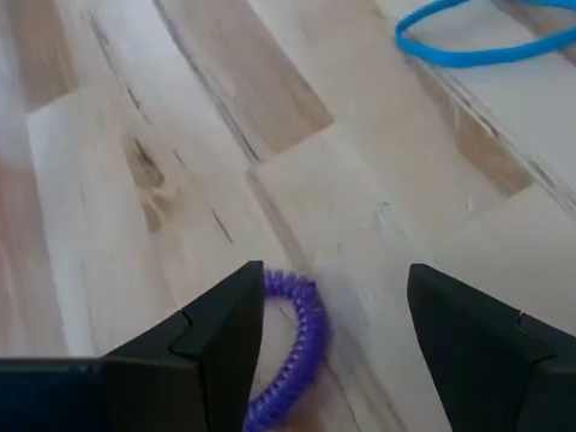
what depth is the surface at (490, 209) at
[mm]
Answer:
The camera is 130 mm from the surface at (490, 209).
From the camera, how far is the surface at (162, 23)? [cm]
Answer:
Somewhere near 21.8 cm.
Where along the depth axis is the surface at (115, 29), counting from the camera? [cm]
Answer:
It's 22.6 cm away.
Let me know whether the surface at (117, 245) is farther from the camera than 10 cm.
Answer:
Yes
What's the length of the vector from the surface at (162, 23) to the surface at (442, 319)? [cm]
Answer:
Looks like 21.3 cm.
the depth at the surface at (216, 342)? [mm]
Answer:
That's 65 mm.
